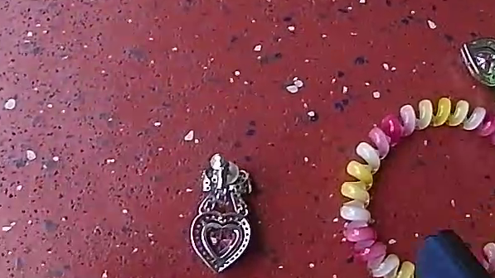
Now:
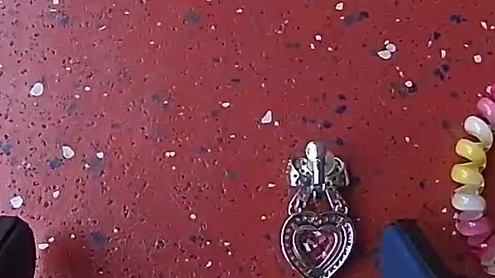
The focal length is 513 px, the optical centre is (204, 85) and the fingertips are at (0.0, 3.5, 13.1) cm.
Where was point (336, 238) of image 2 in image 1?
[236, 234]
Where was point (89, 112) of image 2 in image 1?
[50, 124]
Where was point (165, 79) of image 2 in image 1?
[111, 102]
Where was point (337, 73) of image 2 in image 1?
[251, 103]
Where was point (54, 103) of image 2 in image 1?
[23, 115]
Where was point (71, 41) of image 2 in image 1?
[40, 67]
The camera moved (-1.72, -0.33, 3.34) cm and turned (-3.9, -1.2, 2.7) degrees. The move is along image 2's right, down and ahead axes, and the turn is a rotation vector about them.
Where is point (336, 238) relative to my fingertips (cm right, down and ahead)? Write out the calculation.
In image 1: (236, 234)
Lens distortion: noticeable, but triangulation still works here
With the camera's turn undone = (236, 234) rotated by (3.9, 1.2, -2.7) degrees = (252, 195)
Shift in x = 252 − 336 = -84 px
Pixels from centre = 252 − 204 = 48 px
Depth = (focal length × move right − pixels from centre × move ahead) / shift = (513 × (-1.72) − 48 × 3.34) / (-84) = (-882.36 − 160.32) / (-84) = -1042.68 / (-84) = 12.4 cm
Right of the camera ≈ 3.4 cm
Down from the camera ≈ 3.9 cm
From the fingertips = (right, down, depth) − fingertips = (3.4, 3.9, 12.4) − (0.0, 3.5, 13.1) = (3.4, 0.4, -0.7) cm
Between the fingers? maybe
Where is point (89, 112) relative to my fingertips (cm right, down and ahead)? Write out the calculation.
In image 1: (50, 124)
Lens distortion: too large to triangulate
Estimated depth ≈ 13.8 cm
Right of the camera = (x − centre x) × depth / focal length = (89 − 204) × 13.8 / 513 = -3.1 cm
Down from the camera = (y − centre y) × depth / focal length = (112 − 85) × 13.8 / 513 = 0.7 cm
From the fingertips = (right, down, depth) − fingertips = (-3.1, 0.7, 13.8) − (0.0, 3.5, 13.1) = (-3.1, -2.8, 0.7) cm
Between the fingers? no
